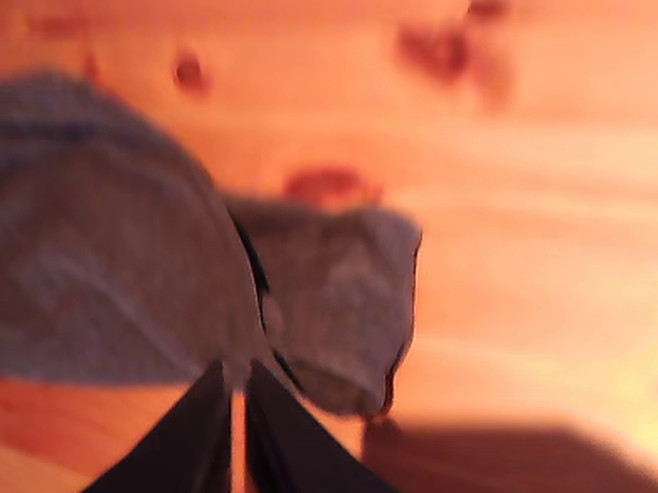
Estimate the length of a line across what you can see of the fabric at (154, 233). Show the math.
Actual size ≈ 12.3 cm
Opposite edges: (140, 382), (164, 135)
Size in the image = √((164 - 140)² + (382 - 135)²) = 248 px
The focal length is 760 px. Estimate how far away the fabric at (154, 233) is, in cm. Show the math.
Distance from the camera = focal length · actual size / size in the image = 760 · 12.3 / 248 = 37.7 cm
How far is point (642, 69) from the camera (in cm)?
30.4
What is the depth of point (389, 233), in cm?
32.4
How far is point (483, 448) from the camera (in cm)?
28.3
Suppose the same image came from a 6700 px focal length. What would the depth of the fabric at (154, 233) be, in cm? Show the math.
Distance from the camera = focal length · actual size / size in the image = 6700 · 12.3 / 248 = 332.3 cm
